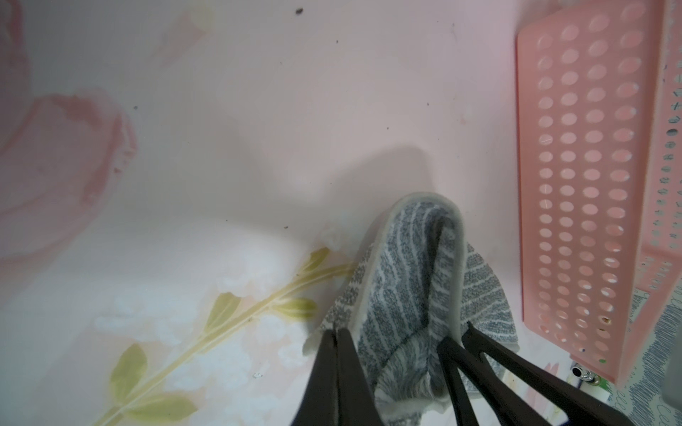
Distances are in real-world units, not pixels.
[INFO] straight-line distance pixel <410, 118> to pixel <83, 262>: 19 centimetres
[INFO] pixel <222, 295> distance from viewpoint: 13 centimetres
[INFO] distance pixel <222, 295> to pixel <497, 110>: 25 centimetres
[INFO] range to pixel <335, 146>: 14 centimetres
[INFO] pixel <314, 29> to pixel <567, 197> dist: 25 centimetres
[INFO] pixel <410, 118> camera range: 17 centimetres
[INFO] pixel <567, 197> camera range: 22 centimetres
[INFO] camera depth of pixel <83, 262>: 10 centimetres
